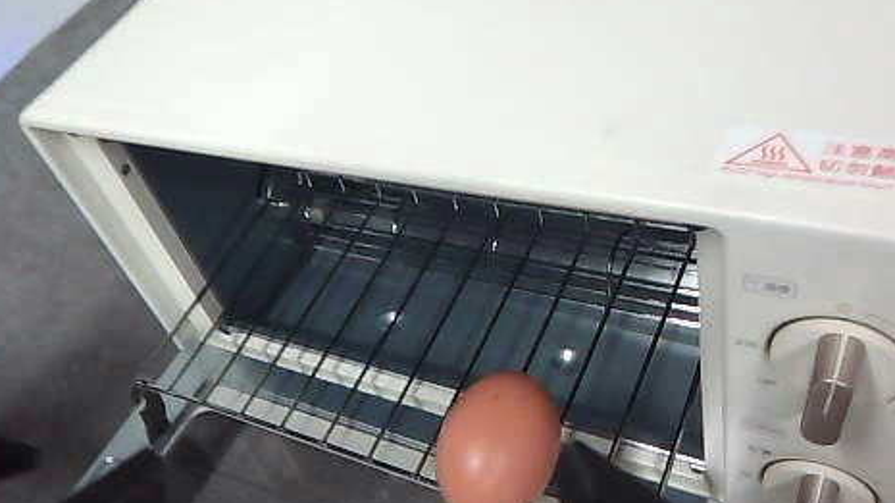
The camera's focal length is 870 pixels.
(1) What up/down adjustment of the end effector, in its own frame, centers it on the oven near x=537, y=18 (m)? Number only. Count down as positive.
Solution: -0.041
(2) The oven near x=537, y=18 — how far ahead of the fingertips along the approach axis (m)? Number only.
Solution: 0.225
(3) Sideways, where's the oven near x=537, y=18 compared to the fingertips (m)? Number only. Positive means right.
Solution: 0.065
